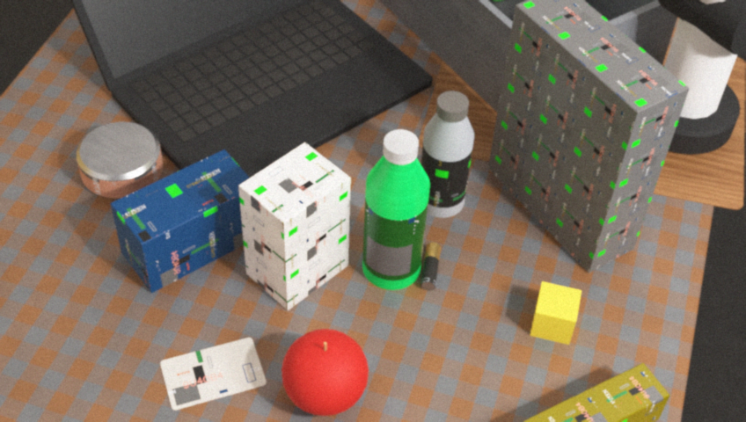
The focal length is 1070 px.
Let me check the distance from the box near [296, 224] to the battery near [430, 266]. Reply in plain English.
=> That's roughly 0.167 metres.
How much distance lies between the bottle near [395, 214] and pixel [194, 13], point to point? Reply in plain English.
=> Approximately 0.425 metres.
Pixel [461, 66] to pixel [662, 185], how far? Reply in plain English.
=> I'd say 0.265 metres.
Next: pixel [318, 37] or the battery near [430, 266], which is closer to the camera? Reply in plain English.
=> The closer one is the battery near [430, 266].
